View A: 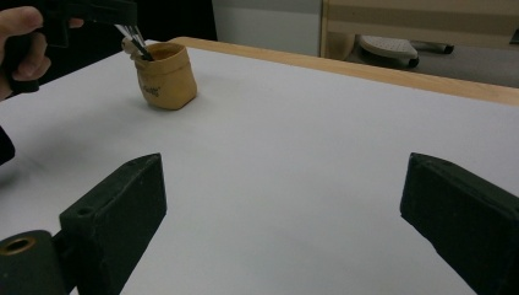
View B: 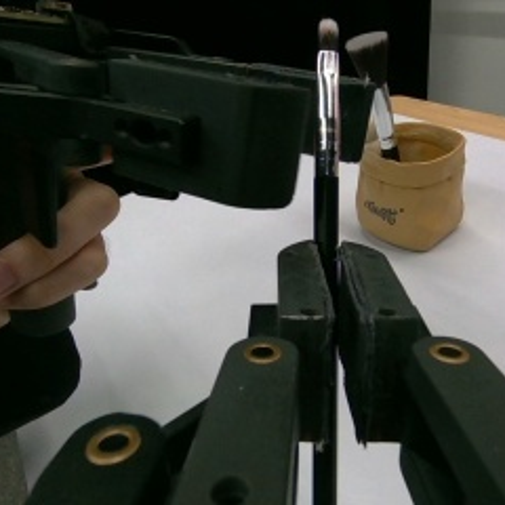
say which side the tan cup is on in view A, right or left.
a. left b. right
a. left
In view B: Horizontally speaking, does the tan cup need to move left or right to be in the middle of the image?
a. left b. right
a. left
